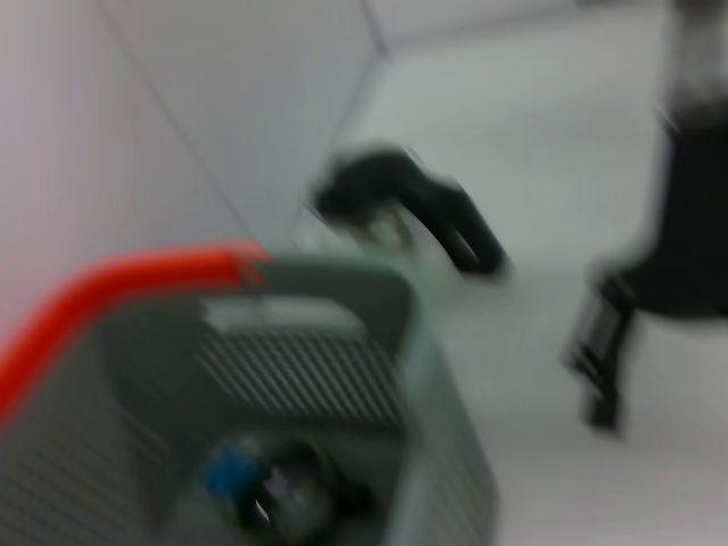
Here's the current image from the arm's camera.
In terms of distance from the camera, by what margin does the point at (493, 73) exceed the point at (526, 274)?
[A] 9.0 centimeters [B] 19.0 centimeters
[B]

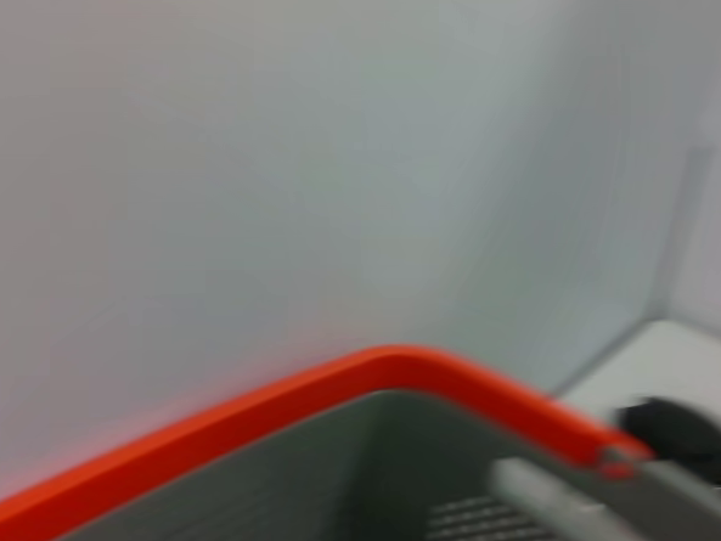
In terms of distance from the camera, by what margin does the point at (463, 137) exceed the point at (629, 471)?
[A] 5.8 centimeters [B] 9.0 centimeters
[B]

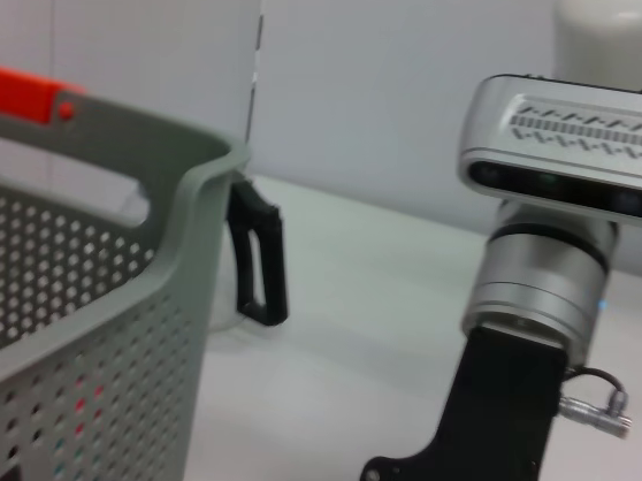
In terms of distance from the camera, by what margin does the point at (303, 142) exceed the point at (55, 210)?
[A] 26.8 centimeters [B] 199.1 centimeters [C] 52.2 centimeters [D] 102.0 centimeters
[C]

